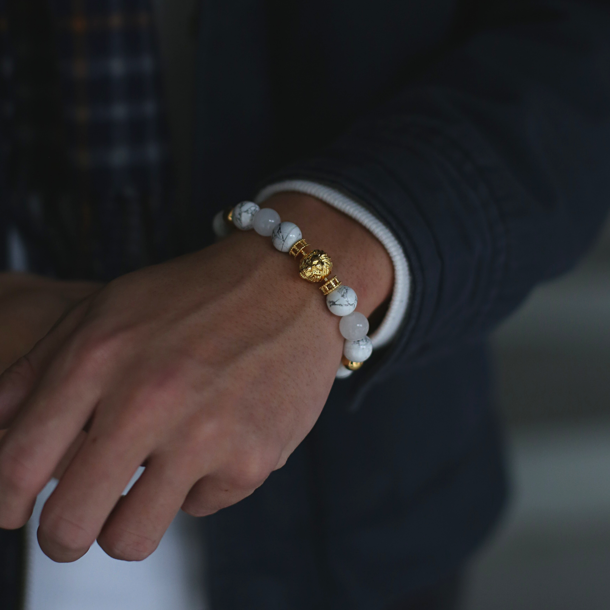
- How far off is the beaded bracelet at 308,272 from whoever took this picture? Measure in centimeters. Leave out the unit.
= 23.7
